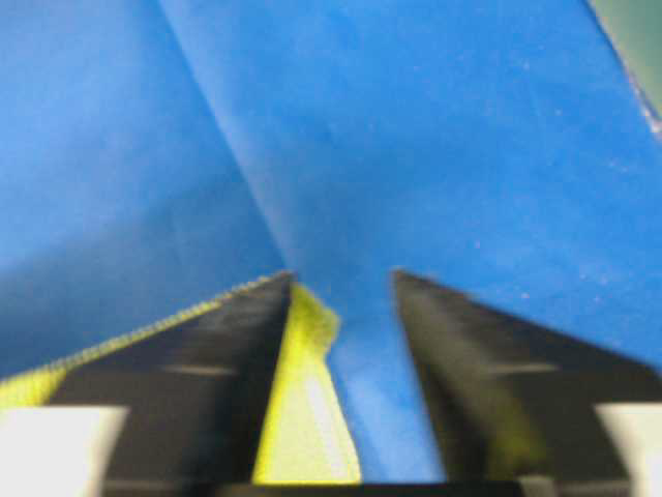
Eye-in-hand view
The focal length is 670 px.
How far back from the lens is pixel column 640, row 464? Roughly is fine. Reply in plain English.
Pixel column 640, row 464 is at a depth of 8 cm.
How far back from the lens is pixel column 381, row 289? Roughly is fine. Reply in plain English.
Pixel column 381, row 289 is at a depth of 27 cm.
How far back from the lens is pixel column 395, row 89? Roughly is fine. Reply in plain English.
Pixel column 395, row 89 is at a depth of 29 cm.
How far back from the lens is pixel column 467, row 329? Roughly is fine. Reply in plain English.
Pixel column 467, row 329 is at a depth of 12 cm.
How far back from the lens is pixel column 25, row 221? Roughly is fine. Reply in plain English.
Pixel column 25, row 221 is at a depth of 27 cm.
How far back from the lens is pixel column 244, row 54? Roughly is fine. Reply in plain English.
Pixel column 244, row 54 is at a depth of 29 cm.
